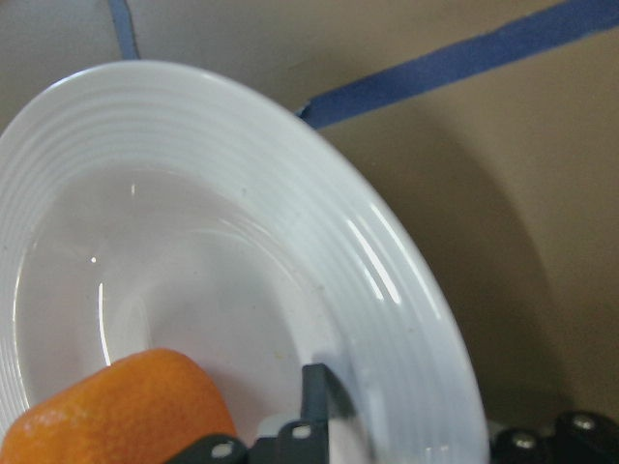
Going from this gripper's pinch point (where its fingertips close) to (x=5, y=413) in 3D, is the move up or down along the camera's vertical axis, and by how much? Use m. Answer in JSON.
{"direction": "down", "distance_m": 0.022}

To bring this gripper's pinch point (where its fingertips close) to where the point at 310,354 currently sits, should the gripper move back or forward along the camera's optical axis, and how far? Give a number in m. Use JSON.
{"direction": "back", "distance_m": 0.018}

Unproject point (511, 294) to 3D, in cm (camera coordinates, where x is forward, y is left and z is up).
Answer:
(12.2, -5.4, -1.7)

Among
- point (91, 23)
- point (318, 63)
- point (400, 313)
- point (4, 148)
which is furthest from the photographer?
point (91, 23)

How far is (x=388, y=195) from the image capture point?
134 millimetres

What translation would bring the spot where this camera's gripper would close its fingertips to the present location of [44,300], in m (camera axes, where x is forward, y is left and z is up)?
(0.025, 0.122, 0.029)

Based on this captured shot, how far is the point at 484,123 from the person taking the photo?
119 mm

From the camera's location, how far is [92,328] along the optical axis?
191 millimetres

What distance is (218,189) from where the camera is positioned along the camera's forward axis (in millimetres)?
129

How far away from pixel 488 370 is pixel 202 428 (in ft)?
0.29

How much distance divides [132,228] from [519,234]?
0.13 m

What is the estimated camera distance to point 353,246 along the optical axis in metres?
0.11

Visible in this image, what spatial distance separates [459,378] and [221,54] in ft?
0.41

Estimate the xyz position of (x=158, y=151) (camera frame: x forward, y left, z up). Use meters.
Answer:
(0.136, 0.046, 0.024)

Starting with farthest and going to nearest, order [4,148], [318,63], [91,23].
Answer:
[91,23]
[4,148]
[318,63]

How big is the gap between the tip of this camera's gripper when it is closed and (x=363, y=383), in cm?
4.9

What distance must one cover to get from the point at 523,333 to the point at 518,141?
51 mm

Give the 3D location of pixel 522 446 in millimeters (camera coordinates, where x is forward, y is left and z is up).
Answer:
(103, -49, -49)

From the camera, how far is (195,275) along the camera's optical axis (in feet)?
0.53

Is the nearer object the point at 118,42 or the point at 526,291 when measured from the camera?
the point at 526,291

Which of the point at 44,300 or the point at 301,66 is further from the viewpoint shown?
the point at 44,300

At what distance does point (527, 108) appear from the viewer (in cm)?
11.3

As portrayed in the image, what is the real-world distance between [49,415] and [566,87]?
167 mm

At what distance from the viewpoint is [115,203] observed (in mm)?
159

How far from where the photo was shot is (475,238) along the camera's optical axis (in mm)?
124

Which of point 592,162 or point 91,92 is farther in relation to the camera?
point 91,92

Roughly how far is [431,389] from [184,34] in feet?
0.46
